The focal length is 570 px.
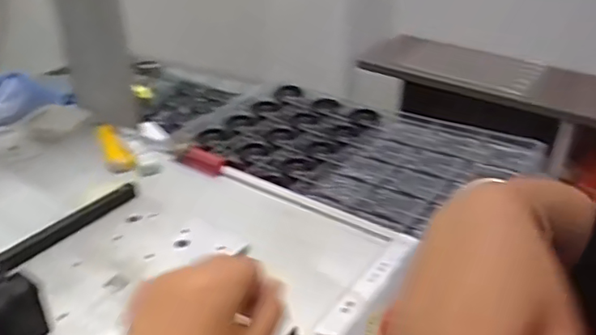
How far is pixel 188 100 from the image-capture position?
115.2 cm

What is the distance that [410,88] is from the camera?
1.651m

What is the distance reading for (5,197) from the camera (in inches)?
22.15

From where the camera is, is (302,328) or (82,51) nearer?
(302,328)

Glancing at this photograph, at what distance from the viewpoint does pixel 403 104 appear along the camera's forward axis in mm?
1707

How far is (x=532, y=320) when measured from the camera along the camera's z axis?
9.48 inches

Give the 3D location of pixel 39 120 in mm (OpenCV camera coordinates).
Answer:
(-334, -61, 729)

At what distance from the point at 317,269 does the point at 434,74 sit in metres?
1.173

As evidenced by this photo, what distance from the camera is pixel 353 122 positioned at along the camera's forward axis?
32.94 inches

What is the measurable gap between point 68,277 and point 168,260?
0.244 ft

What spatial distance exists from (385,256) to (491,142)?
1.116 feet

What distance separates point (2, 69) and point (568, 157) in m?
1.331

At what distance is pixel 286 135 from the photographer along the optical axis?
2.648 feet

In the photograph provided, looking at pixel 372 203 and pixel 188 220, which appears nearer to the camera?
pixel 188 220

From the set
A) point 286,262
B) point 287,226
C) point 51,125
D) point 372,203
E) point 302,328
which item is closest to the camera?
point 302,328

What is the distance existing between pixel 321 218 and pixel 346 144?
0.247m

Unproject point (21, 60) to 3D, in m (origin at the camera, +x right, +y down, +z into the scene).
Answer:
(-0.535, -0.207, 1.093)

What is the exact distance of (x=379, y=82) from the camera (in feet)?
5.725

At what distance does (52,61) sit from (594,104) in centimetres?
134.5

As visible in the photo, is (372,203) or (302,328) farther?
(372,203)

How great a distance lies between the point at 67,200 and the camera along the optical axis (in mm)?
564

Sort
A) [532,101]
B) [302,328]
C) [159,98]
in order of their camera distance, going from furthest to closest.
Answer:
1. [532,101]
2. [159,98]
3. [302,328]

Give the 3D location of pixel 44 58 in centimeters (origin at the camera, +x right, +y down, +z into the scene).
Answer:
(-48.9, -21.0, 108.8)
